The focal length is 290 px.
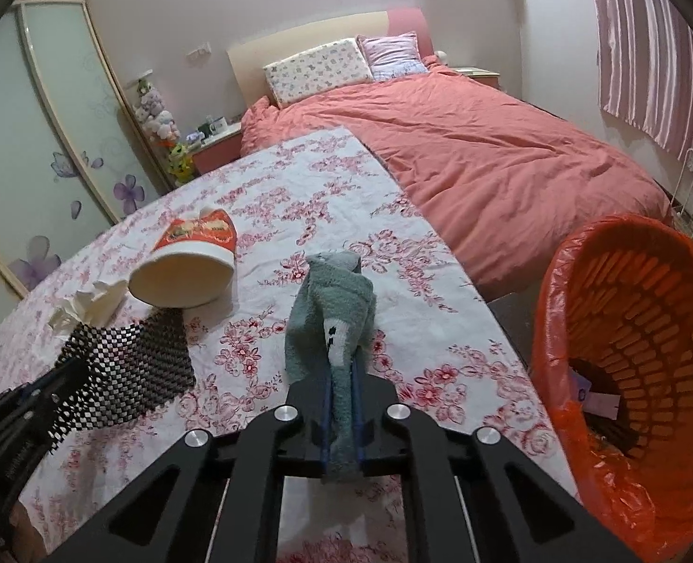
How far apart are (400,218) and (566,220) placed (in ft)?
1.74

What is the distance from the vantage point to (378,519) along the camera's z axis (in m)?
0.09

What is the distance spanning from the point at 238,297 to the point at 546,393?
18.9cm

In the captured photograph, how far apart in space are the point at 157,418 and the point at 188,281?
0.304ft

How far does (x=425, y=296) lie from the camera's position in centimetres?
15.3

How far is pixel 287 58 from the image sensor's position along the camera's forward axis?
146.9cm

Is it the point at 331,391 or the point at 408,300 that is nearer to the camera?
the point at 331,391

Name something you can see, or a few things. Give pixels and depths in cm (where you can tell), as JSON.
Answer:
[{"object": "orange basket", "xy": [625, 379]}, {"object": "grey-green sock", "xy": [331, 303], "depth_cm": 11.8}, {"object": "pink bed", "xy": [484, 158], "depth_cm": 71.8}]

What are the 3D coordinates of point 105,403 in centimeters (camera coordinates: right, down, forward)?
(-16.5, 8.3, 13.4)

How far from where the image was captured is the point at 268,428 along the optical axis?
67 millimetres

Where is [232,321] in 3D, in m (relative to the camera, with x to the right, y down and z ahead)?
(-0.071, 0.025, 0.171)

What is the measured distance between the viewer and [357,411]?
0.08 meters

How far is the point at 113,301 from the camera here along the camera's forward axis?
202 millimetres

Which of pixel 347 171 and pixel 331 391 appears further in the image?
pixel 347 171

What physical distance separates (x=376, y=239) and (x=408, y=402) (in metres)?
0.11

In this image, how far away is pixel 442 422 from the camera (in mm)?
108

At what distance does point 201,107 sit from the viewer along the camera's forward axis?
165.4 cm

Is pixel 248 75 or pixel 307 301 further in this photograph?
pixel 248 75
